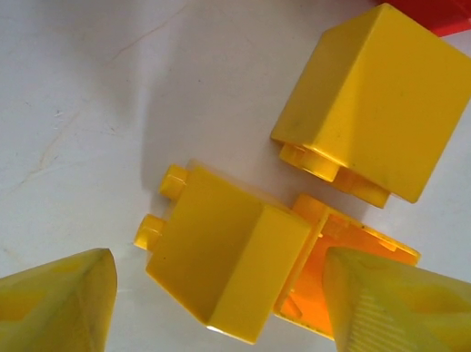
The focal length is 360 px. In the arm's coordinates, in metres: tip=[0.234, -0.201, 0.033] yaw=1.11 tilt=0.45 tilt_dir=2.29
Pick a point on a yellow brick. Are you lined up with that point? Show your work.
Yellow brick: pixel (226, 257)
Spot straight below the gripper: (219, 266)
Error right in the image ≈ 0.000 m
Error up in the image ≈ 0.006 m
Image right, in the arm's axes = (cos(yaw), sin(yaw)) = (cos(1.11), sin(1.11)) = (0.445, 0.896)
Image up, in the arm's axes = (-sin(yaw), cos(yaw)) = (-0.896, 0.445)
Move = error right * image right + error up * image up = 0.000 * (0.445, 0.896) + 0.006 * (-0.896, 0.445) = (-0.005, 0.003) m
Target = tip + move = (0.234, -0.201) + (-0.005, 0.003) = (0.229, -0.198) m
Length of the move = sqrt((-0.005)^2 + 0.003^2) = 0.006 m
Lined up (within 0.02 m)? 0.006 < 0.02, so yes
